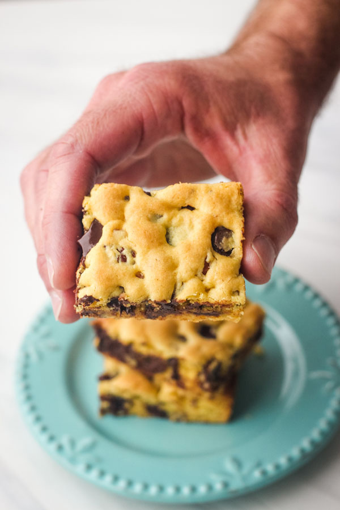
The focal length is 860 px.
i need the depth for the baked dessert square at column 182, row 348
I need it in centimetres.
36.9 cm

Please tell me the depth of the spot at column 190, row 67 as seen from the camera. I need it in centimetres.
35.5 cm

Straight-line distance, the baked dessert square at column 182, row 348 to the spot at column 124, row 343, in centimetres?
2.5 cm

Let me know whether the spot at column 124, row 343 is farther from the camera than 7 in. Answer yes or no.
yes

